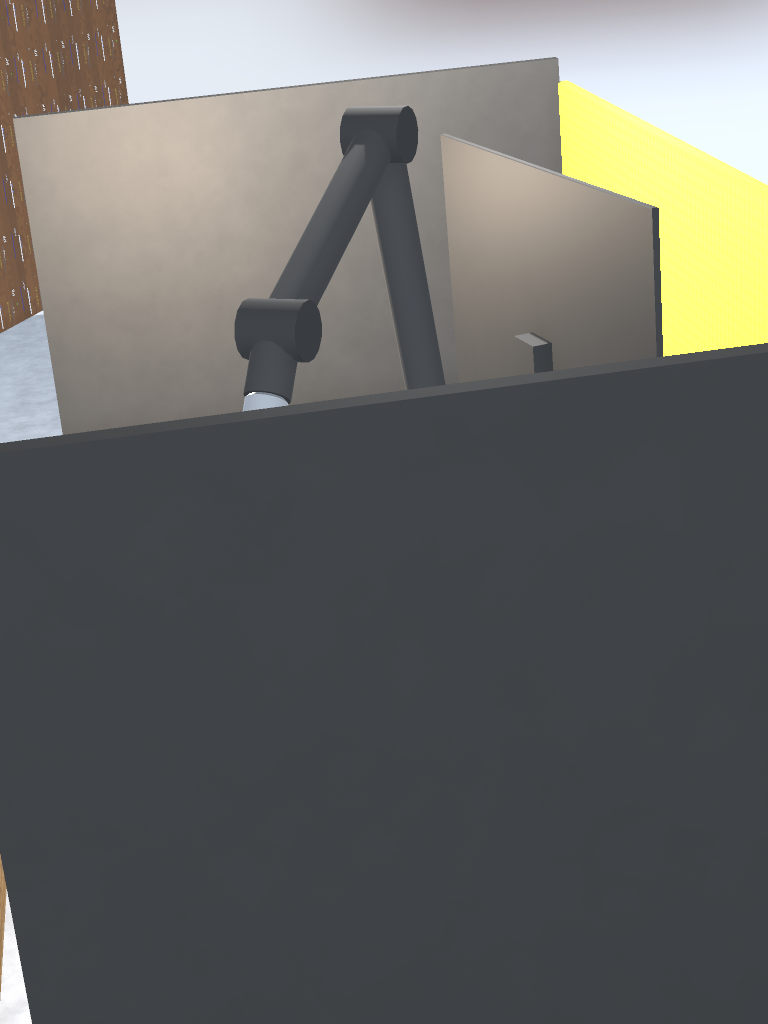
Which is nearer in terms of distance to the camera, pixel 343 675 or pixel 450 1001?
pixel 343 675

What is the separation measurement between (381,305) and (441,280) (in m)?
0.104

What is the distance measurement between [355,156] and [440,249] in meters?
1.024

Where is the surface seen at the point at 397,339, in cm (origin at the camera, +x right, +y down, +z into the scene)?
(1.5, -19.6, 208.9)

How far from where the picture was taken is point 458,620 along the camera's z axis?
1254 mm

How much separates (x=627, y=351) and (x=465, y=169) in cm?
45.2

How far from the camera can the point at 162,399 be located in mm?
2940

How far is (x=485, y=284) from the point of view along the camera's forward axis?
7.766 ft

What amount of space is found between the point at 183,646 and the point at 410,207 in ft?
2.926

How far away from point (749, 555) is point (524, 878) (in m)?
0.287

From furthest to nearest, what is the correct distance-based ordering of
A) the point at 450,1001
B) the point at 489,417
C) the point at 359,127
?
the point at 359,127 → the point at 450,1001 → the point at 489,417

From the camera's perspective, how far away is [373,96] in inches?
111.23

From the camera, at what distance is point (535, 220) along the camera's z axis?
2180mm

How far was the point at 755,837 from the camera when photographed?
1355 millimetres

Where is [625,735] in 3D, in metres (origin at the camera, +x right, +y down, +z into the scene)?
(0.172, 0.159, 1.307)

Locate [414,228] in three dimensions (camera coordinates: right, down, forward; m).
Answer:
(0.033, -0.310, 2.012)

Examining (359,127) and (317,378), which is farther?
(317,378)

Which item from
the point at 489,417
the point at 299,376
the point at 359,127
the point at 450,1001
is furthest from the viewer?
the point at 299,376

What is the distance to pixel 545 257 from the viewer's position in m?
2.174

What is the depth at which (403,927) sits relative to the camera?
1.333m

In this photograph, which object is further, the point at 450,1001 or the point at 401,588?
the point at 450,1001

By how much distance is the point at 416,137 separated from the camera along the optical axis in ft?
6.476

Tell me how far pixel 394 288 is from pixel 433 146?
2.909 feet
